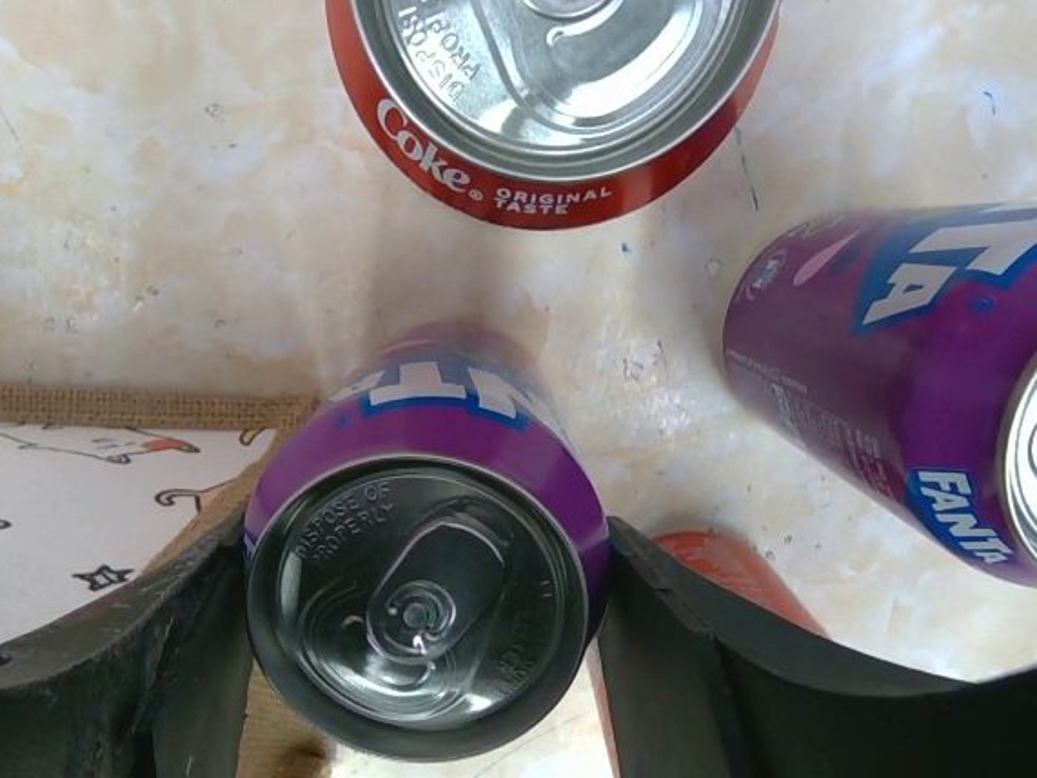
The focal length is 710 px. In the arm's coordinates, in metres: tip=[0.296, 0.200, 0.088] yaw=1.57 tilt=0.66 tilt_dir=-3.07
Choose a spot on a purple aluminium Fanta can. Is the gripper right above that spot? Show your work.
Purple aluminium Fanta can: pixel (429, 533)
Going straight down, the gripper lands at: (437, 531)
Offset right in the image ≈ 0.001 m
Offset up in the image ≈ 0.013 m
Image right, in the arm's axes = (cos(yaw), sin(yaw)) = (cos(1.57), sin(1.57)) = (0.001, 1.000)
Image up, in the arm's axes = (-sin(yaw), cos(yaw)) = (-1.000, 0.001)
Move = offset right × image right + offset up × image up = 0.001 × (0.001, 1.000) + 0.013 × (-1.000, 0.001) = (-0.013, 0.001) m
Goal = tip + move = (0.296, 0.200) + (-0.013, 0.001) = (0.283, 0.201) m
Distance to move = √((-0.013)² + 0.001²) = 0.013 m
Lined up (within 0.02 m)? 0.013 < 0.02, so yes
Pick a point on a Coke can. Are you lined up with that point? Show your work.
Coke can: pixel (538, 109)
Going straight down, the gripper lands at: (437, 531)
Offset right in the image ≈ 0.016 m
Offset up in the image ≈ 0.073 m
Image right, in the arm's axes = (cos(yaw), sin(yaw)) = (cos(1.57), sin(1.57)) = (0.001, 1.000)
Image up, in the arm's axes = (-sin(yaw), cos(yaw)) = (-1.000, 0.001)
Move = offset right × image right + offset up × image up = 0.016 × (0.001, 1.000) + 0.073 × (-1.000, 0.001) = (-0.073, 0.016) m
Goal = tip + move = (0.296, 0.200) + (-0.073, 0.016) = (0.223, 0.216) m
Distance to move = √((-0.073)² + 0.016²) = 0.075 m
Lined up (within 0.02 m)? 0.075 ≥ 0.02, so no
